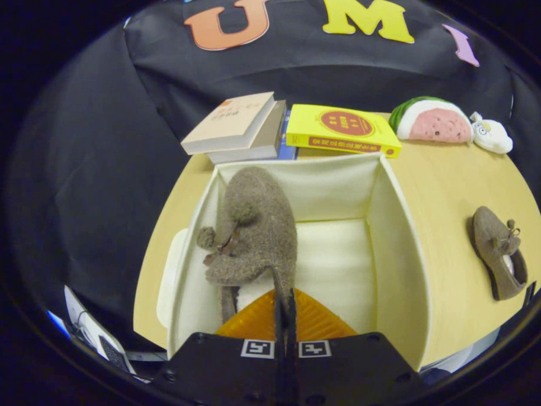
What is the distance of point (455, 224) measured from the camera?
0.759ft

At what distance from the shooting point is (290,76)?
55.6 cm

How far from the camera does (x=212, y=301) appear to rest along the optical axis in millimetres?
159

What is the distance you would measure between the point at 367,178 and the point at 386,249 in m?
0.097

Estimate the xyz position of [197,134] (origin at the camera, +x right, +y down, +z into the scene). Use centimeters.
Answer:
(-17.5, -18.1, 39.5)

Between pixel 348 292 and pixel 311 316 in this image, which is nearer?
pixel 311 316

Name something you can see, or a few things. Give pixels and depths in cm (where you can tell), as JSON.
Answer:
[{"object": "wooden table", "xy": [453, 184], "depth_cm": 28.6}, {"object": "brown felt shoe", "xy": [255, 231]}, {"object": "watermelon plush", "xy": [432, 121], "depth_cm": 31.6}, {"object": "open cream storage box", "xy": [403, 249], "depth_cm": 13.4}]

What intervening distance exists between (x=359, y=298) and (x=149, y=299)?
360 millimetres

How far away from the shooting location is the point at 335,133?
37.2 cm

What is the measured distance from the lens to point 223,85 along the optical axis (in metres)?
0.604

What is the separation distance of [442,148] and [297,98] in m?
0.559

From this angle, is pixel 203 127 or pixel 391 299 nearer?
pixel 391 299

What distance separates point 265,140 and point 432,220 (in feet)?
1.239

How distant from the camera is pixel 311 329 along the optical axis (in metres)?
0.077

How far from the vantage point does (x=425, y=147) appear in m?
0.377

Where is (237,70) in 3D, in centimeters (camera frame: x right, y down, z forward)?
(-14.6, -58.0, 54.9)

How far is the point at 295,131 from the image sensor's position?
0.378 meters

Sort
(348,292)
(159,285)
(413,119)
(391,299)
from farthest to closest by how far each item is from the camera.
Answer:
(413,119) → (159,285) → (348,292) → (391,299)
